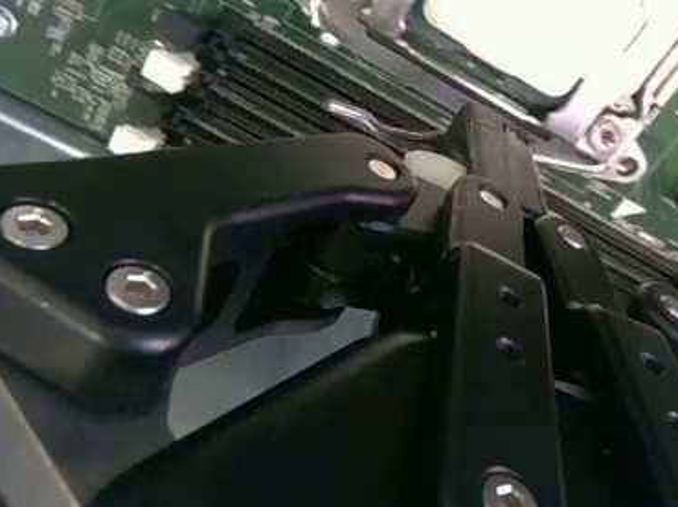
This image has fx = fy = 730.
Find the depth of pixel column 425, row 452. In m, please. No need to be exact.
0.07 m.
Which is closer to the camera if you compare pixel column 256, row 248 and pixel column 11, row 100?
Pixel column 256, row 248.
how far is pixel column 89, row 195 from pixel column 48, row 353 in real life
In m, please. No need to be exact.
0.02 m.
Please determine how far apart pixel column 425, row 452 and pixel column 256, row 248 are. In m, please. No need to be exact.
0.04 m.
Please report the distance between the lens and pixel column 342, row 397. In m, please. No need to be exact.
0.08 m.
